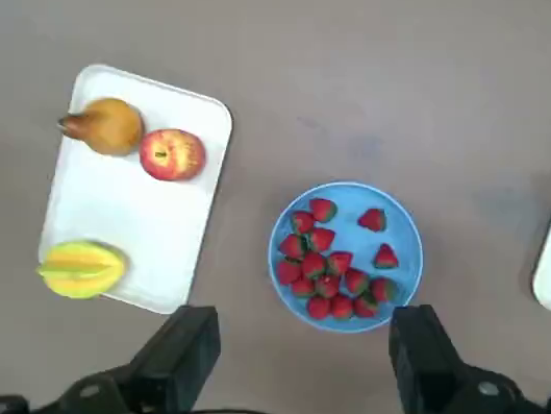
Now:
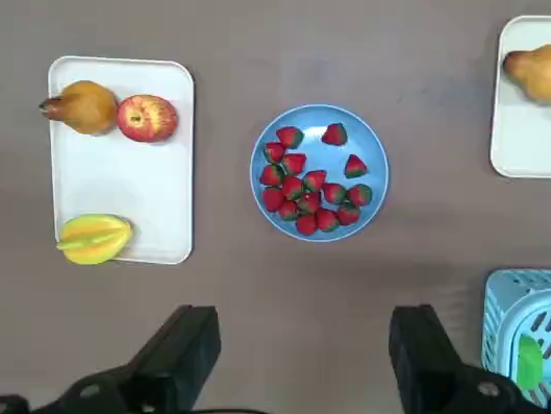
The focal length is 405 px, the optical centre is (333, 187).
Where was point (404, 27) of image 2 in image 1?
[473, 123]
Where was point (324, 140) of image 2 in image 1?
[360, 222]
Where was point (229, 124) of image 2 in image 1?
[260, 179]
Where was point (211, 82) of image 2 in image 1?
[252, 131]
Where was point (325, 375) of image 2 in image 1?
out of view
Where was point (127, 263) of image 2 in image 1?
[112, 300]
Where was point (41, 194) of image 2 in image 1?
[35, 204]
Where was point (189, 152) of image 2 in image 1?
[208, 199]
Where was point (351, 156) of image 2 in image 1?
[384, 246]
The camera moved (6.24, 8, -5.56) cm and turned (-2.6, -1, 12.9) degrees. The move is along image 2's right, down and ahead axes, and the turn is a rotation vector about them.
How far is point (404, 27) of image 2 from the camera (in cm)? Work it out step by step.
In image 1: (473, 123)
Lens distortion: small
Corrected for the turn = (473, 123) rotated by (2.6, 1, -12.9) degrees = (462, 73)
Shift in x = 462 - 404 = 58 px
Pixels from centre = 462 - 333 = 129 px
Depth = (focal length * move right - pixels from centre * move ahead) / shift = (405 * 6.24 - 129 * (-5.56)) / 58 = (2527.2 - (-717.24)) / 58 = 3244.44 / 58 = 55.9 cm
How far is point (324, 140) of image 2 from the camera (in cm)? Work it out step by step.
In image 1: (360, 222)
Lens distortion: small
Corrected for the turn = (360, 222) rotated by (2.6, 1, -12.9) degrees = (372, 196)
Shift in y = 196 - 140 = 56 px
Pixels from centre = 196 - 187 = 9 px
Depth = (focal length * move down - pixels from centre * move ahead) / shift = (405 * 8 - 9 * (-5.56)) / 56 = (3240 - (-50.04)) / 56 = 3290.04 / 56 = 58.8 cm
